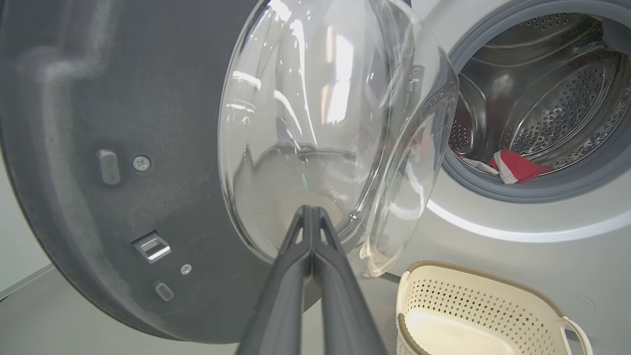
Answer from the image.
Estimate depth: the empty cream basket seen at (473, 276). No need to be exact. Roughly 462 millimetres.
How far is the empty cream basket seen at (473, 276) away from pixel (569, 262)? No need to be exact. Approximately 156 millimetres.
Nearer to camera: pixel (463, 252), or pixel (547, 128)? Pixel (463, 252) is nearer the lens.
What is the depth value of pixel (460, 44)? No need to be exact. 345 millimetres or so.
